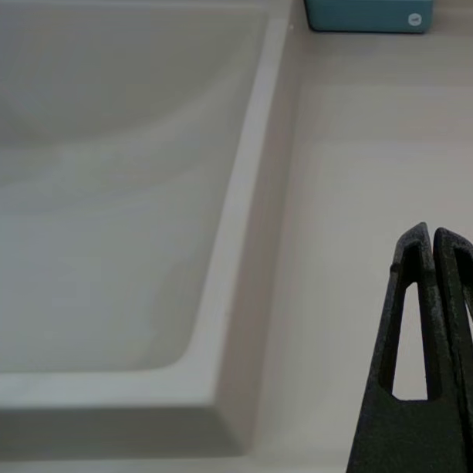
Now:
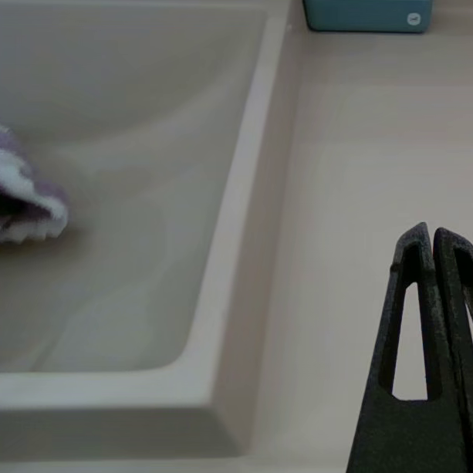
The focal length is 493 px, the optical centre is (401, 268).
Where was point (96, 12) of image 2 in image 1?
[97, 13]
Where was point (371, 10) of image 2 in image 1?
[372, 10]
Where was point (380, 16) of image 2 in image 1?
[381, 17]
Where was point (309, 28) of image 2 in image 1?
[311, 29]
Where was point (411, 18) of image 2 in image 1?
[412, 18]
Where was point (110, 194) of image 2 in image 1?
[112, 194]
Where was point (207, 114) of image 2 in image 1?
[208, 114]
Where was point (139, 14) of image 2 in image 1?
[141, 14]
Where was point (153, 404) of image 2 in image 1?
[156, 404]
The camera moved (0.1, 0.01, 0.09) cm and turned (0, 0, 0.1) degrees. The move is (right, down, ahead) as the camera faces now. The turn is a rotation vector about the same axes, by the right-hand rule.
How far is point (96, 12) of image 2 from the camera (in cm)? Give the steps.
In image 1: (97, 13)
Lens distortion: too large to triangulate
Depth ≈ 37.8 cm
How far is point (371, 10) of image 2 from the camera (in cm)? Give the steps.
In image 1: (372, 10)
Lens distortion: small
Without the rotation = (372, 10) rotated by (0, 0, -0.1) degrees = (372, 10)
Shift in x = 372 - 371 = 1 px, too small to triangulate
Depth ≈ 44.3 cm
